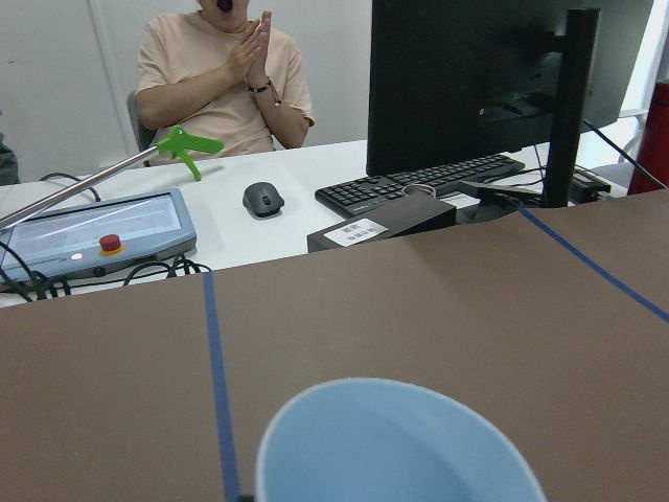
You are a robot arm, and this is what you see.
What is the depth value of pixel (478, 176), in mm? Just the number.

950

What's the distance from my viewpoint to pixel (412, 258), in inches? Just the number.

21.3

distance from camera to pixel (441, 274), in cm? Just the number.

51.0

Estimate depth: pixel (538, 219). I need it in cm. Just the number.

61.3

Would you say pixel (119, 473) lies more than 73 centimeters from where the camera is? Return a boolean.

false

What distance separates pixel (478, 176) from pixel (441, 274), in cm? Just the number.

50.1

